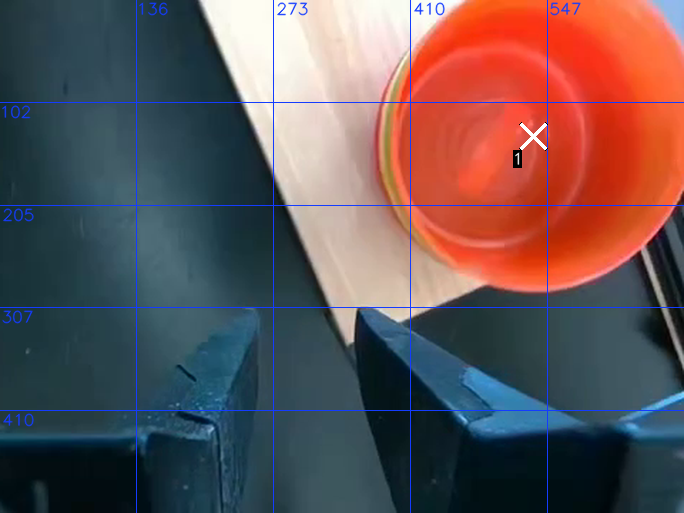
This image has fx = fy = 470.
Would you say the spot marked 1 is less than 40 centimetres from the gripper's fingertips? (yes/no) yes
